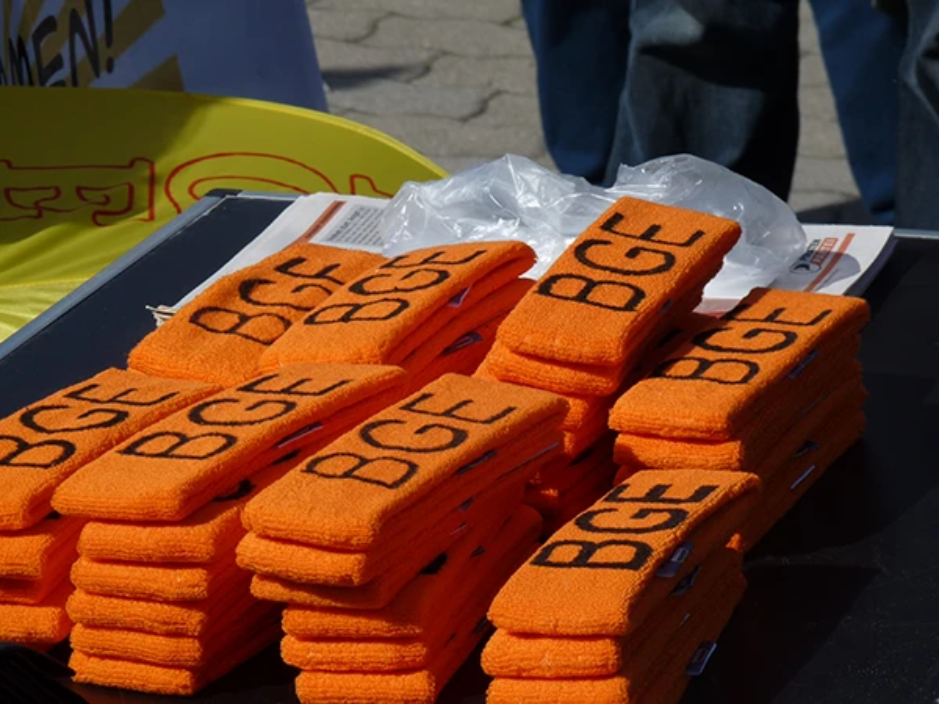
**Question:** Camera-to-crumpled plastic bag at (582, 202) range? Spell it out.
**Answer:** one hundred sixty-four centimetres

